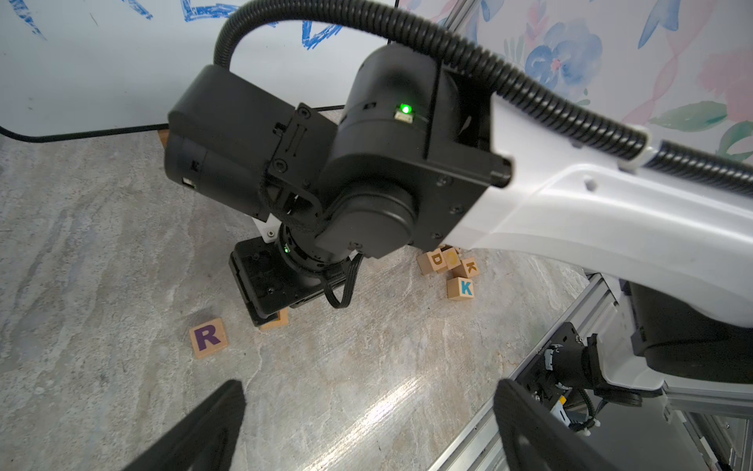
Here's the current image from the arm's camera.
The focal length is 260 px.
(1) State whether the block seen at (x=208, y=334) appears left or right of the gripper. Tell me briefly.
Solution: Looks like left.
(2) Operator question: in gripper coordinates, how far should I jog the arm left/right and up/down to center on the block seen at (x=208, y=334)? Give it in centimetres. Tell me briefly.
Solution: It's 16.4 cm to the left and 11.2 cm down.
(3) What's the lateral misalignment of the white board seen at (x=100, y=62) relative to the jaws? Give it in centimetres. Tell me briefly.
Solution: 23.8 cm to the left, approximately.
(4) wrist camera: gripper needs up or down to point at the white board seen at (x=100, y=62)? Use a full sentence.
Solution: Go up to aim at the white board seen at (x=100, y=62).
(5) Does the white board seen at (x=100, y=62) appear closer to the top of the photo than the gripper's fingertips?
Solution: Yes.
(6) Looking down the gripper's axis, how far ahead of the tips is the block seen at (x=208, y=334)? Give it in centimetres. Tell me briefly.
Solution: It's 13.5 cm.
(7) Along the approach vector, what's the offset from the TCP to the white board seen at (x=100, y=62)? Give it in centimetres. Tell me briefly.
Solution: Around 21.1 cm to go.
